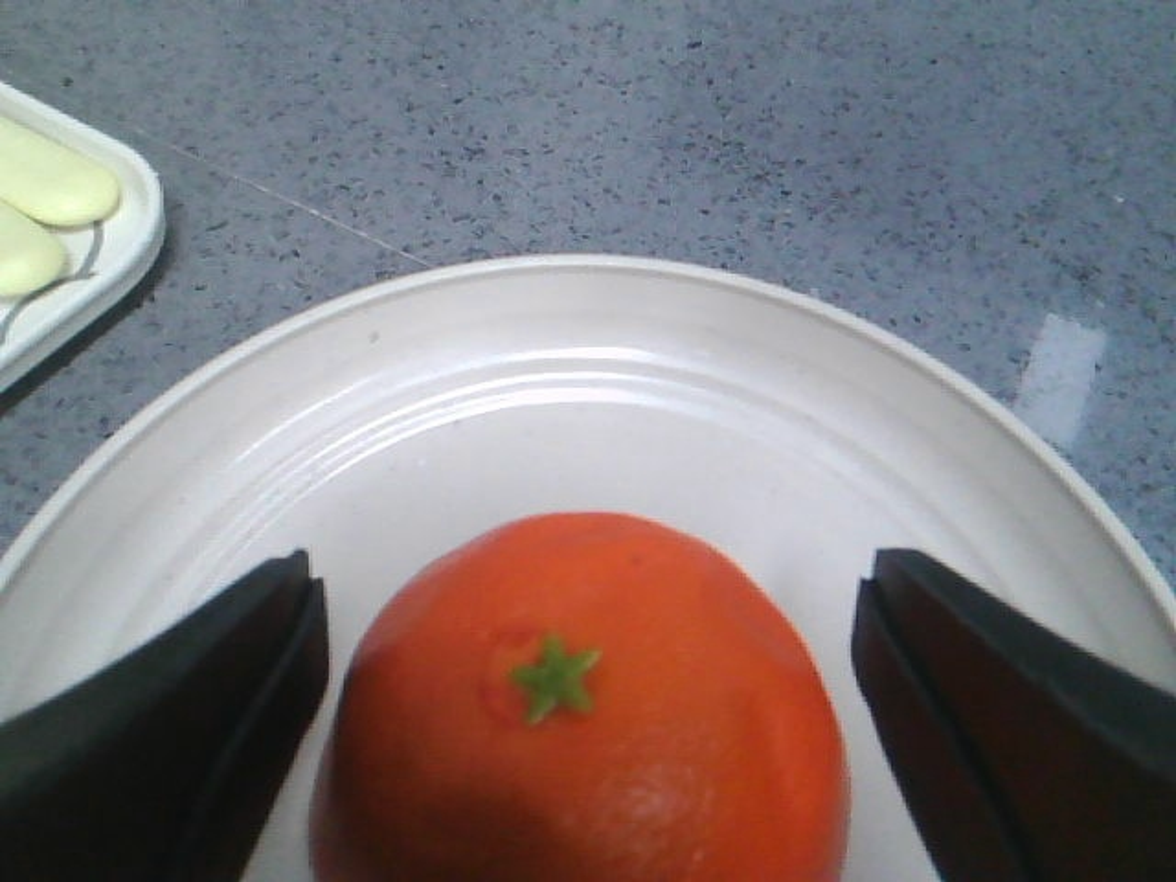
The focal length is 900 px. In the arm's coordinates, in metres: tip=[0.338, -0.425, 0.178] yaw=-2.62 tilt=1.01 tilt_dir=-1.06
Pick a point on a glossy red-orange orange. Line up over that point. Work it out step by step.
Glossy red-orange orange: pixel (684, 761)
Spot straight below the gripper: (585, 661)
Error right in the picture ≈ 0.011 m
Error up in the picture ≈ -0.015 m
Picture right, in the arm's axes = (cos(yaw), sin(yaw)) = (cos(-2.62), sin(-2.62)) = (-0.867, -0.498)
Picture up, in the arm's axes = (-sin(yaw), cos(yaw)) = (0.498, -0.867)
Move = error right × picture right + error up × picture up = 0.011 × (-0.867, -0.498) + (-0.015) × (0.498, -0.867) = (-0.017, 0.008) m
New position = tip + move = (0.338, -0.425) + (-0.017, 0.008) = (0.321, -0.417) m
Distance to move = √((-0.017)² + 0.008²) = 0.019 m
Lined up before moving (within 0.02 m)? 0.019 < 0.02, so yes
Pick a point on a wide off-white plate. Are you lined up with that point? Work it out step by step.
Wide off-white plate: pixel (430, 408)
Spot straight below the gripper: (585, 661)
Error right in the picture ≈ -0.032 m
Error up in the picture ≈ 0.071 m
Picture right, in the arm's axes = (cos(yaw), sin(yaw)) = (cos(-2.62), sin(-2.62)) = (-0.867, -0.498)
Picture up, in the arm's axes = (-sin(yaw), cos(yaw)) = (0.498, -0.867)
Move = error right × picture right + error up × picture up = -0.032 × (-0.867, -0.498) + 0.071 × (0.498, -0.867) = (0.063, -0.046) m
New position = tip + move = (0.338, -0.425) + (0.063, -0.046) = (0.401, -0.471) m
Distance to move = √(0.063² + (-0.046)²) = 0.078 m
Lined up (within 0.02 m)? 0.078 ≥ 0.02, so no
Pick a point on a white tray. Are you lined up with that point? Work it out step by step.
White tray: pixel (113, 252)
Spot straight below the gripper: (585, 661)
Error right in the picture ≈ -0.110 m
Error up in the picture ≈ 0.112 m
Picture right, in the arm's axes = (cos(yaw), sin(yaw)) = (cos(-2.62), sin(-2.62)) = (-0.867, -0.498)
Picture up, in the arm's axes = (-sin(yaw), cos(yaw)) = (0.498, -0.867)
Move = error right × picture right + error up × picture up = -0.110 × (-0.867, -0.498) + 0.112 × (0.498, -0.867) = (0.151, -0.042) m
New position = tip + move = (0.338, -0.425) + (0.151, -0.042) = (0.489, -0.467) m
Distance to move = √(0.151² + (-0.042)²) = 0.157 m
Lined up (within 0.02 m)? 0.157 ≥ 0.02, so no
